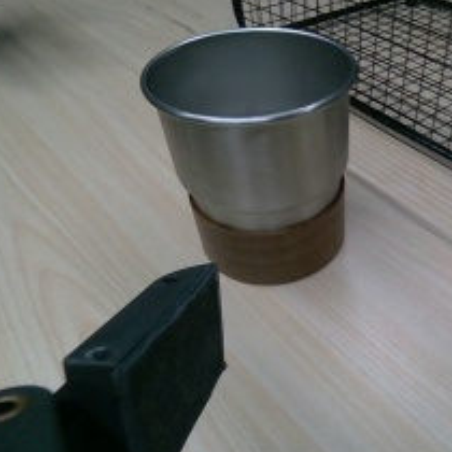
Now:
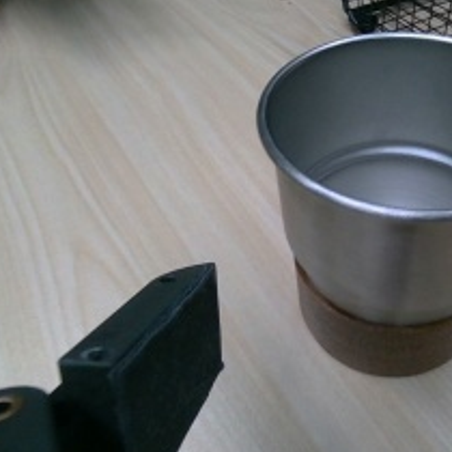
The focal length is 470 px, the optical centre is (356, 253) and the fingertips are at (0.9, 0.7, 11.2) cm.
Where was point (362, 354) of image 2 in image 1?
[247, 264]
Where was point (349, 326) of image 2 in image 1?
[230, 237]
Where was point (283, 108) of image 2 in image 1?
[163, 80]
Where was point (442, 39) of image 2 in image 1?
[277, 30]
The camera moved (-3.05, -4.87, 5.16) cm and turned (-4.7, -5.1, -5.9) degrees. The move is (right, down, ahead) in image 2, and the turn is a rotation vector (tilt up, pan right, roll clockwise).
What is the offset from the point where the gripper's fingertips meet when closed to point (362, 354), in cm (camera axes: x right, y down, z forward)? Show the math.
Same point in image 1: (247, 264)
Lens distortion: small
Corrected for the turn = (247, 264) rotated by (4.7, 5.1, 5.9) degrees = (291, 217)
Shift in y = 217 - 354 = -137 px
Pixels from centre = 217 - 253 = -36 px
Depth = (focal length × move down - pixels from centre × move ahead) / shift = (470 × (-4.87) - (-36) × 5.16) / (-137) = (-2288.9 - (-185.76)) / (-137) = -2103.14 / (-137) = 15.4 cm
Right of the camera = (x - centre x) × depth / focal length = (362 - 356) × 15.4 / 470 = 0.2 cm
Down from the camera = (y - centre y) × depth / focal length = (354 - 253) × 15.4 / 470 = 3.3 cm
From the fingertips = (right, down, depth) - fingertips = (0.2, 3.3, 15.4) - (0.9, 0.7, 11.2) = (-0.7, 2.6, 4.2) cm
Between the fingers? no
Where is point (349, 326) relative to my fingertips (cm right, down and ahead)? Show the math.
Same point in image 1: (230, 237)
Lens distortion: small
Corrected for the turn = (230, 237) rotated by (4.7, 5.1, 5.9) degrees = (277, 188)
Shift in y = 188 - 326 = -138 px
Pixels from centre = 188 - 253 = -65 px
Depth = (focal length × move down - pixels from centre × move ahead) / shift = (470 × (-4.87) - (-65) × 5.16) / (-138) = (-2288.9 - (-335.4)) / (-138) = -1953.5 / (-138) = 14.2 cm
Right of the camera = (x - centre x) × depth / focal length = (349 - 356) × 14.2 / 470 = -0.2 cm
Down from the camera = (y - centre y) × depth / focal length = (326 - 253) × 14.2 / 470 = 2.2 cm
From the fingertips = (right, down, depth) - fingertips = (-0.2, 2.2, 14.2) - (0.9, 0.7, 11.2) = (-1.1, 1.5, 3.0) cm
Between the fingers? no
